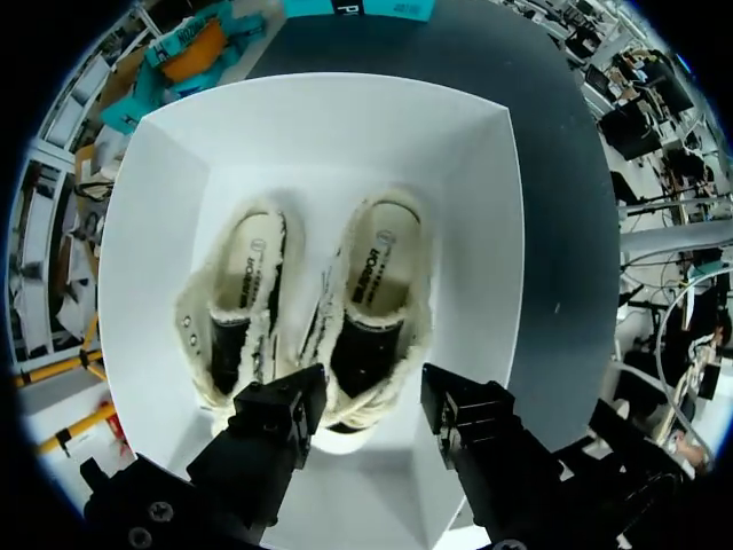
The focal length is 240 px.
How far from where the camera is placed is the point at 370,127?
163 mm

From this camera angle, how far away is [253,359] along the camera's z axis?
0.15 m

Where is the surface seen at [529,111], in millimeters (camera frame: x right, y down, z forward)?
(265, -286, 267)

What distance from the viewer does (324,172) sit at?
0.777 feet

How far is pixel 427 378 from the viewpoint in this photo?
97 mm

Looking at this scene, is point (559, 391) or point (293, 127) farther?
point (559, 391)

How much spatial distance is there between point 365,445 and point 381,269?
208 millimetres

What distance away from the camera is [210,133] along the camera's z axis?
155mm

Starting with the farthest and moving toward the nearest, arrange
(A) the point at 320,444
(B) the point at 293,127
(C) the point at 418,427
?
(C) the point at 418,427 > (A) the point at 320,444 > (B) the point at 293,127

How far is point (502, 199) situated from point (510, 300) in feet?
0.21

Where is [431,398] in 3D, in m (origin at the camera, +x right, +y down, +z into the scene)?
(0.025, 0.050, 0.093)

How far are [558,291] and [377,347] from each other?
279 mm

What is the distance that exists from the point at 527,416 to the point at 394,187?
37.0 cm

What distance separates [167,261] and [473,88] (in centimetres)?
46.6

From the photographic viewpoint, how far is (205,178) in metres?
0.22

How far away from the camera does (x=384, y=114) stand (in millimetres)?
143

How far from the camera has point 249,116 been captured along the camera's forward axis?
5.53 inches

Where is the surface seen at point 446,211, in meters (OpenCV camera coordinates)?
(0.076, -0.072, 0.234)

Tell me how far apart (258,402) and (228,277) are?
158 mm

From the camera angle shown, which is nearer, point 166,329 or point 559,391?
point 166,329

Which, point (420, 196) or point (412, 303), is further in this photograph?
point (420, 196)

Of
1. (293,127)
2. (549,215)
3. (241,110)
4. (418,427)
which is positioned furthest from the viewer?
(549,215)

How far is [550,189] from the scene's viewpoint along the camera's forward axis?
26.8cm
